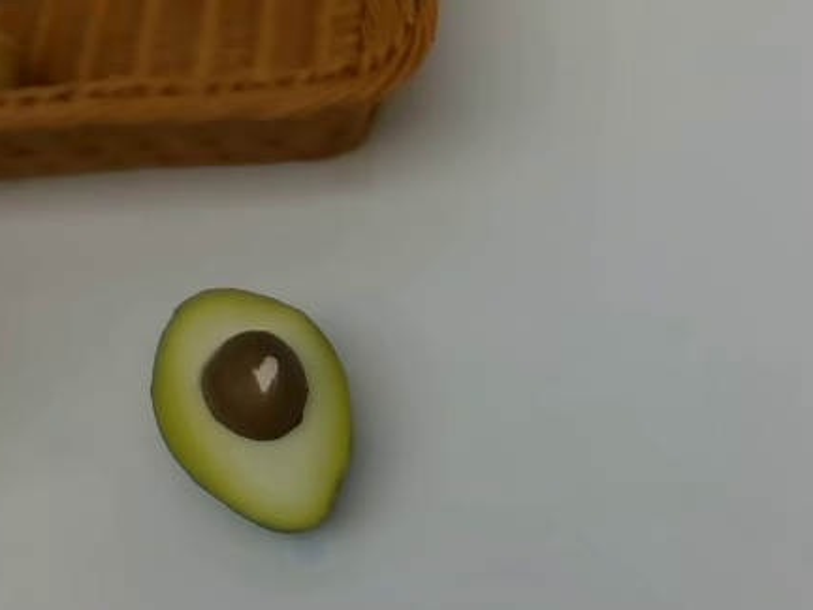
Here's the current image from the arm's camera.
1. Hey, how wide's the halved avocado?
7.4 cm
